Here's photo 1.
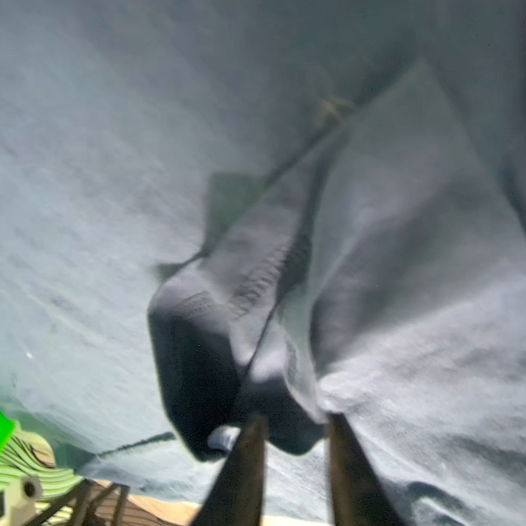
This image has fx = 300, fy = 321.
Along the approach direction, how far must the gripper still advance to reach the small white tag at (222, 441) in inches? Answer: 1.1
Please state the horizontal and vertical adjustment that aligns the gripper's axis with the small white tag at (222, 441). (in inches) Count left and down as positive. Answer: [1.3, 2.0]
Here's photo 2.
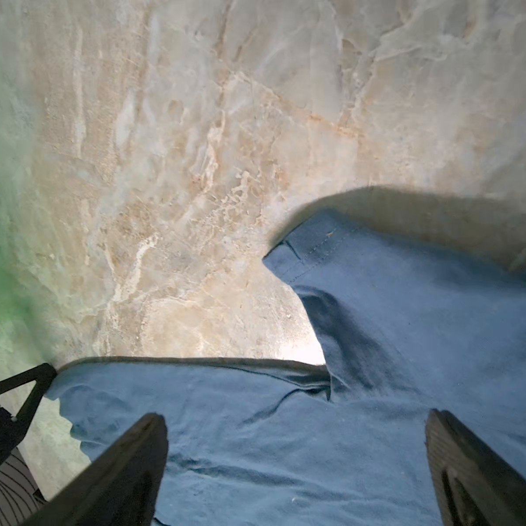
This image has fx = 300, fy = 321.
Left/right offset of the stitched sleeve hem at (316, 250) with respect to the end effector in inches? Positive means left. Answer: -0.5
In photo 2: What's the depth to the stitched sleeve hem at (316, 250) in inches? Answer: 6.0
